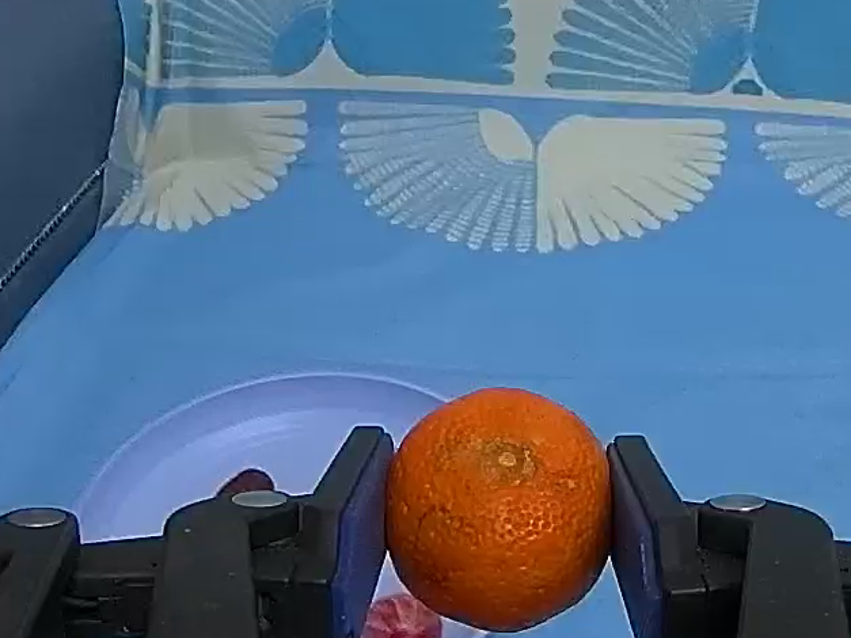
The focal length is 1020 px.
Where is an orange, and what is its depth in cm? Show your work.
Position in the image: (497, 486)
Endpoints: (498, 388), (498, 630)
Apparent size = 630 − 388 = 242 px
Physical size ≈ 3.2 cm
Distance from the camera = focal length × physical size ÷ apparent size = 1020 × 3.2 ÷ 242 = 13.5 cm
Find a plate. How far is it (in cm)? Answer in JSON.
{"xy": [287, 425], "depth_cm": 47.7}
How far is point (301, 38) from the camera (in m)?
0.73
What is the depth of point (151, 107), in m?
0.73
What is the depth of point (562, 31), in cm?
72.1
